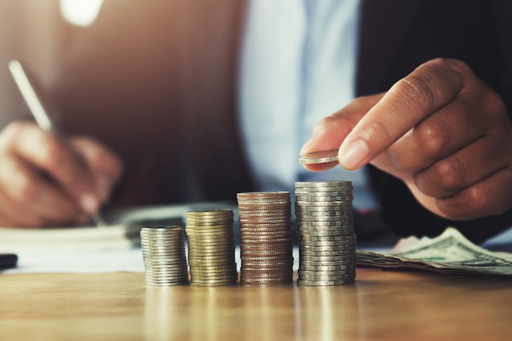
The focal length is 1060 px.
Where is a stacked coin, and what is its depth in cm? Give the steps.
Position in the image: (325, 233)
Endpoints: (322, 181), (328, 284)
Span in pixels = sqrt((328 - 322)^2 + (284 - 181)^2) = 103 px
Real span: about 4.2 cm
Distance from the camera = focal length * real span / span in pixels = 1060 * 4.2 / 103 = 43.2 cm
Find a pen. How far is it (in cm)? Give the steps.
Position in the image: (40, 113)
Endpoints: (11, 60), (104, 226)
Span in pixels = sqrt((104 - 11)^2 + (226 - 60)^2) = 190 px
Real span: about 13.9 cm
Distance from the camera = focal length * real span / span in pixels = 1060 * 13.9 / 190 = 77.5 cm
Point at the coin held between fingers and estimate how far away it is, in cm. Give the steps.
Position in the image: (319, 157)
Endpoints: (298, 159), (337, 154)
Span in pixels = sqrt((337 - 298)^2 + (159 - 154)^2) = 39 px
Real span: about 1.6 cm
Distance from the camera = focal length * real span / span in pixels = 1060 * 1.6 / 39 = 43.5 cm
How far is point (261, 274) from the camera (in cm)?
43.8
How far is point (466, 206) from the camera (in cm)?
51.0
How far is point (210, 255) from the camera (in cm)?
44.4
